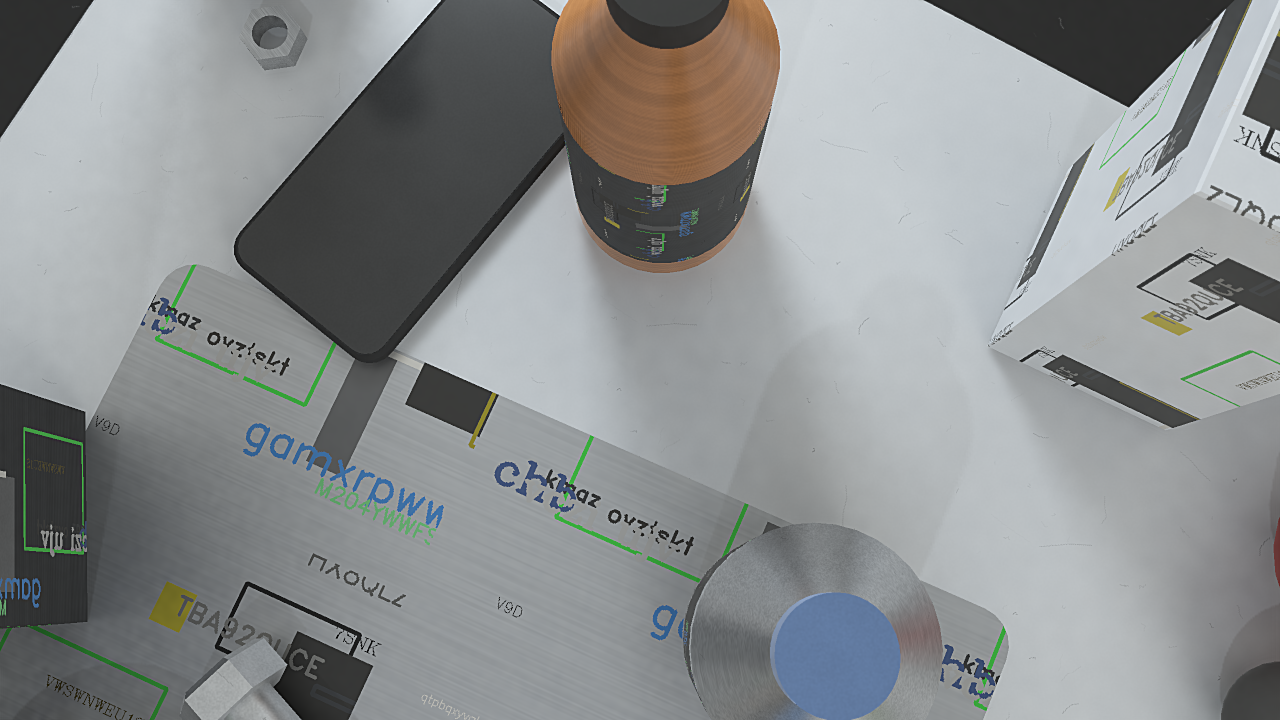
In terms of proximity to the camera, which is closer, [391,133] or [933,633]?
[933,633]

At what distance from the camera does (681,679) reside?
459mm

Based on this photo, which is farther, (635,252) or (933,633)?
(635,252)

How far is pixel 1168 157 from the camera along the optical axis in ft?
1.105

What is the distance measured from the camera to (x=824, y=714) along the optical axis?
1.062ft

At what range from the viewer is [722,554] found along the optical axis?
0.465 metres

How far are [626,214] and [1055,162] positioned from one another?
0.171 meters

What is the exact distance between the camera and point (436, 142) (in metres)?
0.482

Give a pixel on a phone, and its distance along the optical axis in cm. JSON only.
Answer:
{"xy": [412, 175], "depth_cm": 48.0}

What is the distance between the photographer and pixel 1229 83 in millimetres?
311

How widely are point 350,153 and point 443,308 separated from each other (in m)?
0.064

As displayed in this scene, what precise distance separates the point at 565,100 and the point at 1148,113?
166 mm

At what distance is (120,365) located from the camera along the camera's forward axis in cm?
47.8

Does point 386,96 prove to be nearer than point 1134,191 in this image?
No

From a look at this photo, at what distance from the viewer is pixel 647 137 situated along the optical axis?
35.4cm

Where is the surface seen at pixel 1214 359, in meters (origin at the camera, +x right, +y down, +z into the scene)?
(0.161, 0.000, 0.384)

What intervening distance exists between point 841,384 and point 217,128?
0.241 meters

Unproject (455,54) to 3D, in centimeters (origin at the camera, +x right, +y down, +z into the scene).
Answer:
(-6.6, -10.9, 48.8)
